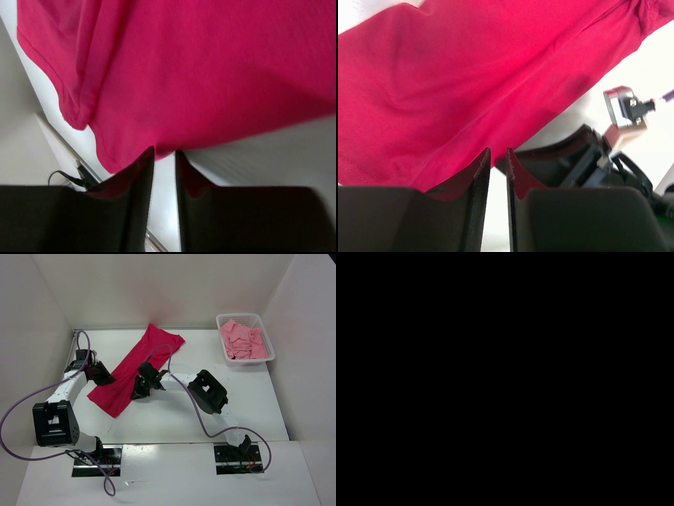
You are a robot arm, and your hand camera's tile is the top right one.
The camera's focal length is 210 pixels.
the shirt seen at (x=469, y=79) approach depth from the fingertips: 3.4 inches
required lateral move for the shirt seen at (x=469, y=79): left
